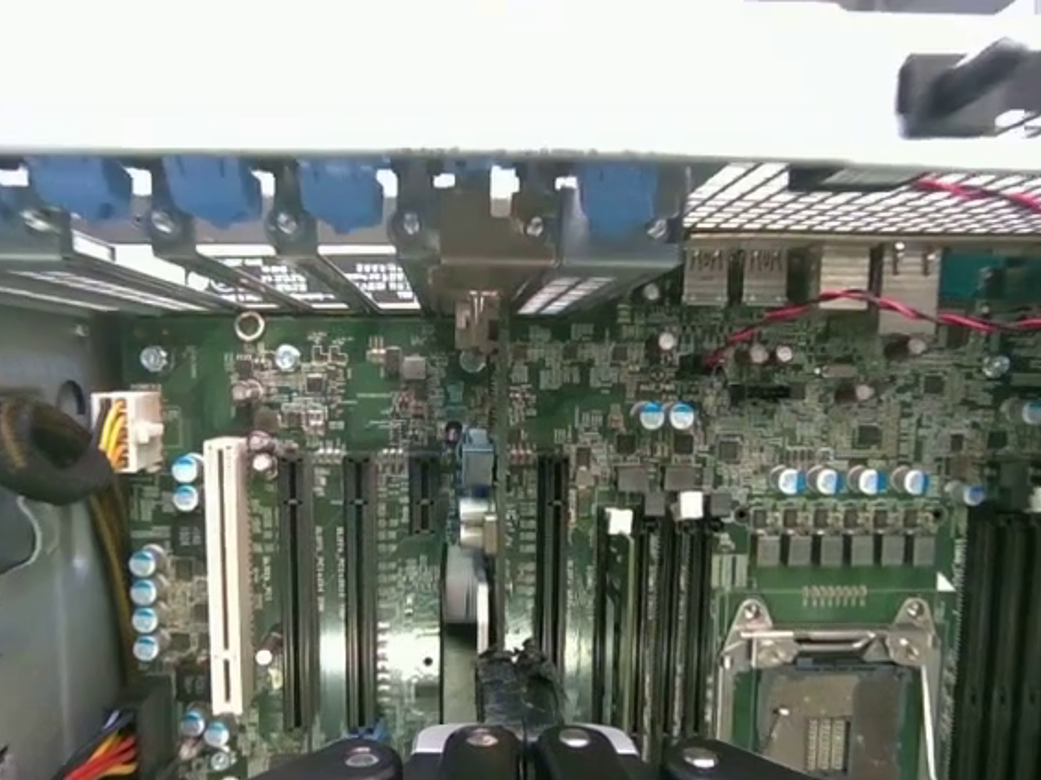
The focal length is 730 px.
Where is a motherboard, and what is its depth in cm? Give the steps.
Location: (696, 512)
Edges: (132, 517), (973, 542)
Size in pixels = √((973 − 132)² + (542 − 517)²) = 841 px
Real size ≈ 27.5 cm
Distance = focal length × real size ÷ size in pixels = 730 × 27.5 ÷ 841 = 23.9 cm
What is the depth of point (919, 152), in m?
0.082
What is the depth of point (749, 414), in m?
0.234
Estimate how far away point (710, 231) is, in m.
0.195
